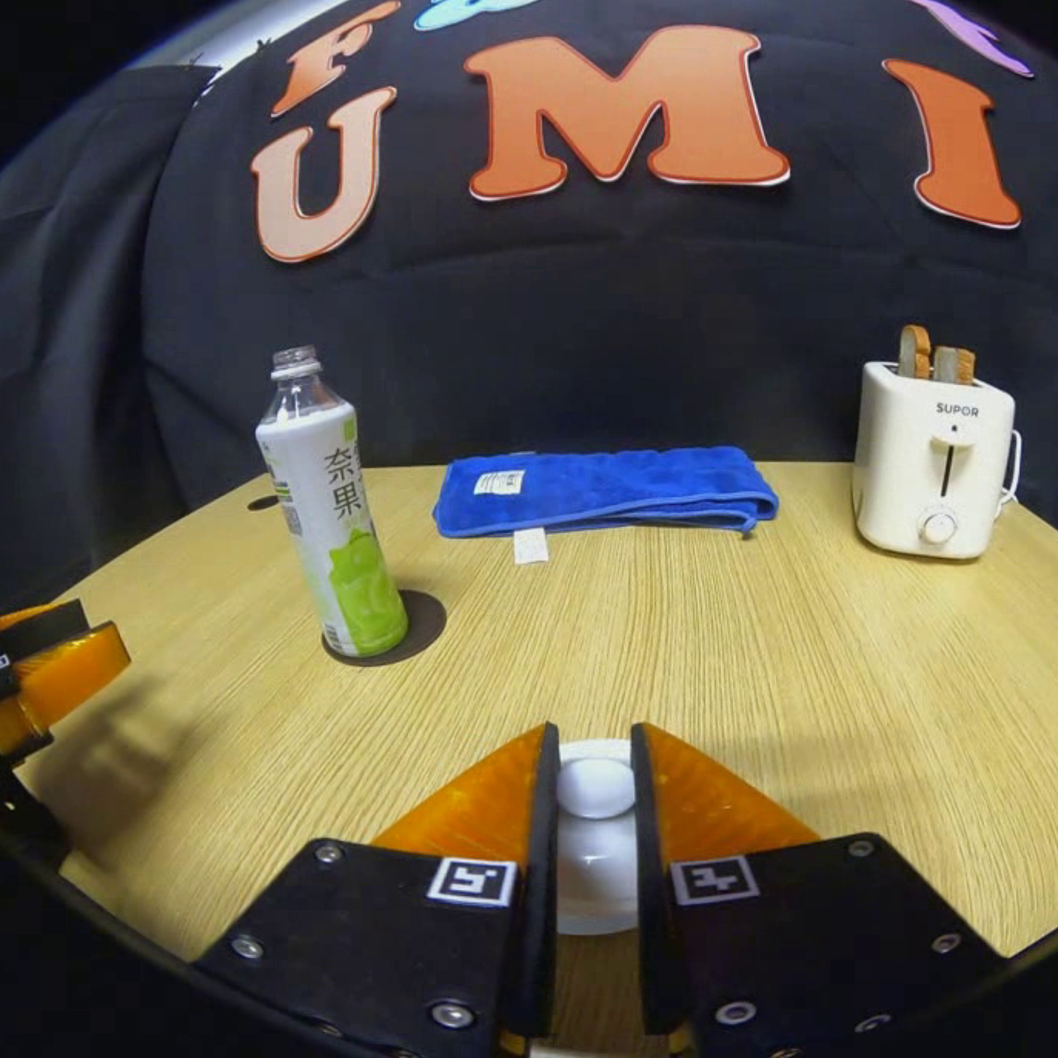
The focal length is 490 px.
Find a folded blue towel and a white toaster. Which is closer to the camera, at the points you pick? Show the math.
Folded blue towel: pixel (607, 492), depth ~ 50.6 cm
White toaster: pixel (935, 458), depth ~ 32.6 cm
Depths: 32.6 < 50.6
Answer: white toaster
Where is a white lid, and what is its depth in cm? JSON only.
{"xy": [596, 872], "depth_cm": 8.8}
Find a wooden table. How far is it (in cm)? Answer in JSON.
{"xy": [907, 689], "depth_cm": 22.6}
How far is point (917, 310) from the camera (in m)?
0.47
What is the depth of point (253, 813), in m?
0.16
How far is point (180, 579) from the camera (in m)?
0.40
